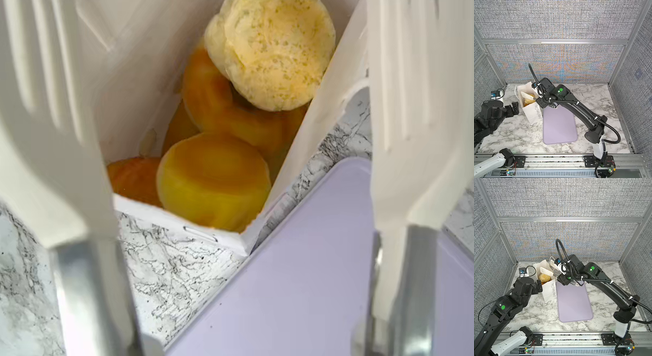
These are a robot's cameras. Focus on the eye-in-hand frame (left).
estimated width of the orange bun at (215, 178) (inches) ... 3
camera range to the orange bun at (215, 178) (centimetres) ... 22
